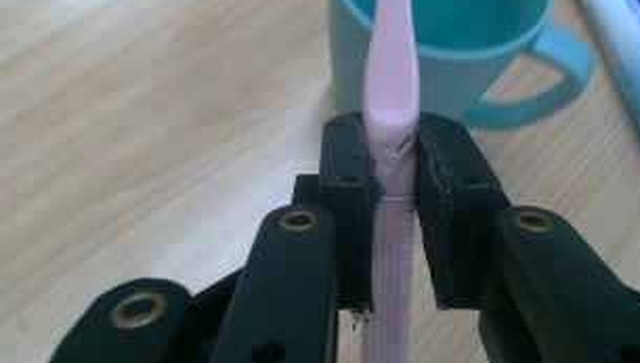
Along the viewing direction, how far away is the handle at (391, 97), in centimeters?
The camera is 9.2 centimeters from the handle at (391, 97).
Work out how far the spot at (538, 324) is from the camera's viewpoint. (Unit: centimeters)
Roughly 6.0 centimeters.
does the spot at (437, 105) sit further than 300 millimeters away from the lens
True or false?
False.
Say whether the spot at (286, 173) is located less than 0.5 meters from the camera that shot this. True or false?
True.
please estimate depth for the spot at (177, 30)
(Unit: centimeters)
The depth is 27.0 centimeters.
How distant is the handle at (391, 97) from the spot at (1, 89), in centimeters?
Roughly 24.7 centimeters in a straight line.
